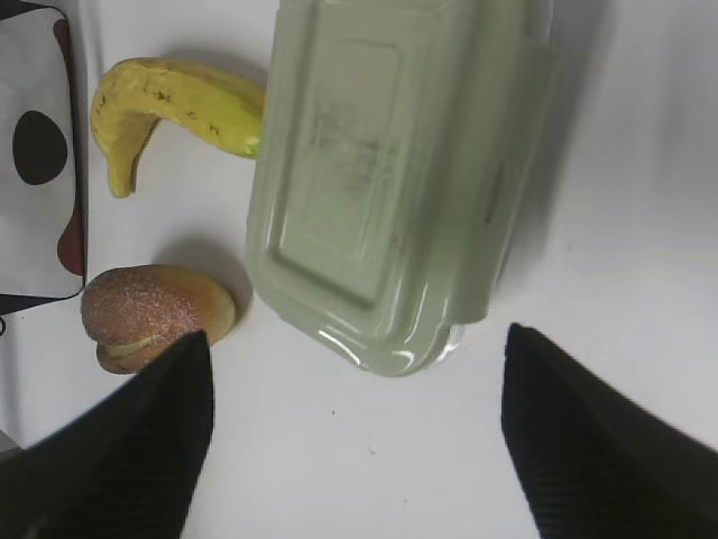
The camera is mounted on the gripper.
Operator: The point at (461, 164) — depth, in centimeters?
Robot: Maybe 16.1 cm.
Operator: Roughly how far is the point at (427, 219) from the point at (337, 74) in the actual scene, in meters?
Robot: The distance is about 0.061 m.
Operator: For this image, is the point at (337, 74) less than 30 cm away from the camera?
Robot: Yep
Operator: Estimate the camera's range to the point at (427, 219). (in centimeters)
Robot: It's about 16.8 cm away.
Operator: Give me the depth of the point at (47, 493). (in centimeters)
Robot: Roughly 6.4 cm from the viewpoint.
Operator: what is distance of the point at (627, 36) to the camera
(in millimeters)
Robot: Roughly 179 mm from the viewpoint.
